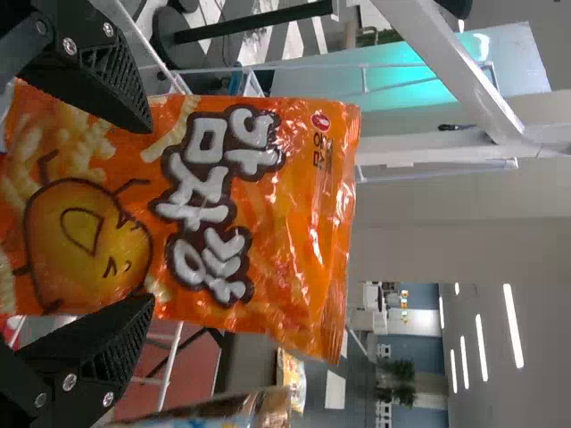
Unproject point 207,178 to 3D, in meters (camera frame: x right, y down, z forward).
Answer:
(-0.044, -0.018, 0.188)

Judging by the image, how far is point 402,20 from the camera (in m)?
0.16

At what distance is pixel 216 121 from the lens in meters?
0.19

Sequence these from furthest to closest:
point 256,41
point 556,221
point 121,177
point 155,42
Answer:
point 256,41 > point 155,42 > point 556,221 > point 121,177

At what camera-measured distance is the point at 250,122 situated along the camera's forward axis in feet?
0.63

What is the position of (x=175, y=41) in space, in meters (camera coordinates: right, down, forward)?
(-0.614, -0.920, 1.876)

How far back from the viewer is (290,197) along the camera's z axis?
7.43 inches

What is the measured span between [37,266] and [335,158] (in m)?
0.18

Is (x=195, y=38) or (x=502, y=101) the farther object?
(x=195, y=38)

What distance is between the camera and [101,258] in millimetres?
187

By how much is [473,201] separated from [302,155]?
141.0 centimetres

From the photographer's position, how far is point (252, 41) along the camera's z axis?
9.981 feet

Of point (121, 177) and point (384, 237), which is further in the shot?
point (384, 237)

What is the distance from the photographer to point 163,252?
7.55 inches

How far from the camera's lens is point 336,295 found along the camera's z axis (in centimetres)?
20.2

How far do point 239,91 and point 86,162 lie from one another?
2.29 meters

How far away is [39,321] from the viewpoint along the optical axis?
0.24 m

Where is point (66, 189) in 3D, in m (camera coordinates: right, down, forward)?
(-0.118, -0.012, 0.185)

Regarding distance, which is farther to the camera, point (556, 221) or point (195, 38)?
point (195, 38)

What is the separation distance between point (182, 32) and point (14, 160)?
1955mm

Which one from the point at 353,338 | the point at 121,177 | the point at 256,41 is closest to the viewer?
the point at 121,177

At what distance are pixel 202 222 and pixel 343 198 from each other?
0.08 meters
